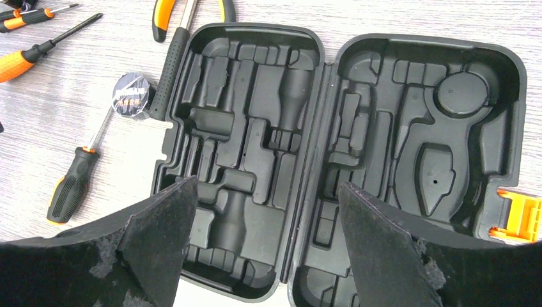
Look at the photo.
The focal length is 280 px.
Question: The tool kit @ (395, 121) should sit in the middle of the final image. Trimming is not allowed, only adding canvas: which side, right or left?
Answer: right

Question: Would shifting the gripper to the left, as the camera sees it, shrink its sideways misalignment with the tool kit?
Answer: no

